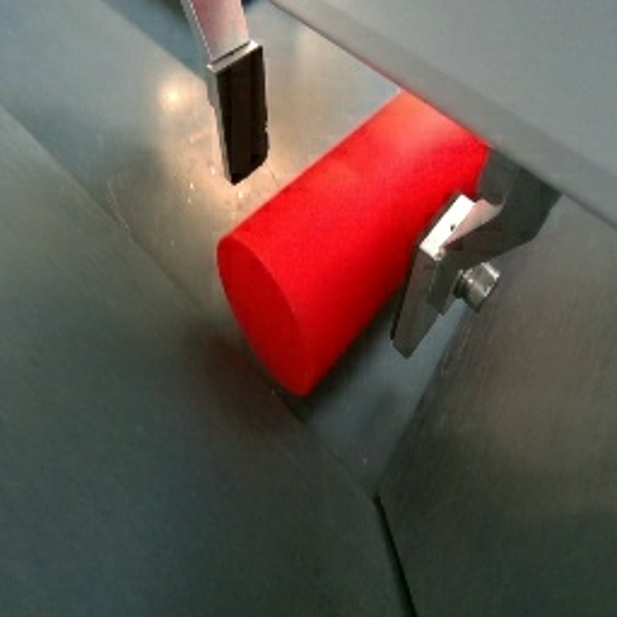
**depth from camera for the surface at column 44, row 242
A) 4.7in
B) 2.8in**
A

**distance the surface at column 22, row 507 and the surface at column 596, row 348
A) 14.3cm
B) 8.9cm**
A

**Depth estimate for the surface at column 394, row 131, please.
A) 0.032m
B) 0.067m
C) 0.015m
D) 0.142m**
D

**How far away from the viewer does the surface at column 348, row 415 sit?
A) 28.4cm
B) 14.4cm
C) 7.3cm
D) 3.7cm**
B

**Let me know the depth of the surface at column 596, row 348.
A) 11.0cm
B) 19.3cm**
A

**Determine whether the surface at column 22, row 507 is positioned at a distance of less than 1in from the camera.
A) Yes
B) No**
B

